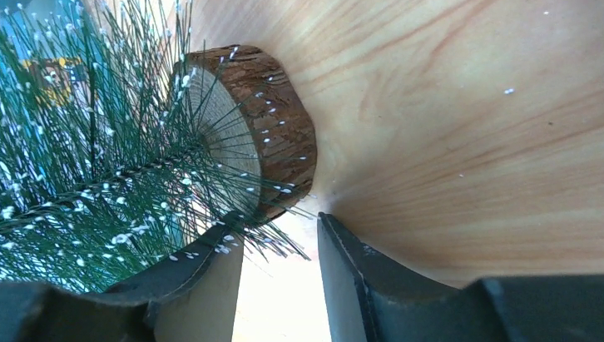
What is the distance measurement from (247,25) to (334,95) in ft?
0.174

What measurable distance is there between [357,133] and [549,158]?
2.16 inches

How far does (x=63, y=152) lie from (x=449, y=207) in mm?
122

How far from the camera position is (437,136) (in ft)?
0.323

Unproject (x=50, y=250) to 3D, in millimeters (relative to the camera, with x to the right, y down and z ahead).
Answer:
(-85, 27, 115)

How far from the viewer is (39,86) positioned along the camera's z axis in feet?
0.351

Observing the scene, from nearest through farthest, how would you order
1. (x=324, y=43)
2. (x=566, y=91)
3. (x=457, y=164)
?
(x=566, y=91), (x=457, y=164), (x=324, y=43)

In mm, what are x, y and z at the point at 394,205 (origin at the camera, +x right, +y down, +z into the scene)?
(30, 11, 118)

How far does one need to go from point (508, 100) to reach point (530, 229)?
0.032 m

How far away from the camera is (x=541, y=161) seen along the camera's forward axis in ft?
0.266

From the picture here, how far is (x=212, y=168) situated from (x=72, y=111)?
50mm

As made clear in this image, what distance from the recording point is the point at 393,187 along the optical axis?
0.381ft

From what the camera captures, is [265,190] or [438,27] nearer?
[438,27]

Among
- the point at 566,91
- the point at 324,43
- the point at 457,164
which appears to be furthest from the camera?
the point at 324,43

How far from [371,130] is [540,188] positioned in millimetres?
48

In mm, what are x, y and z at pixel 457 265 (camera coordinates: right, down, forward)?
(46, 28, 107)

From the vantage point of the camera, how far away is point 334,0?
109 mm

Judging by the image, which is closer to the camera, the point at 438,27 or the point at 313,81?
the point at 438,27

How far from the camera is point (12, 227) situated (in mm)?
109

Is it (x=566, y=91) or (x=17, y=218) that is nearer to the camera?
(x=566, y=91)

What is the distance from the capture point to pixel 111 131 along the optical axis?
11.9 cm

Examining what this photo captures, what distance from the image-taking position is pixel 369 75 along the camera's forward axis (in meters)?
0.108

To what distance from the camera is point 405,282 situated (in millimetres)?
78
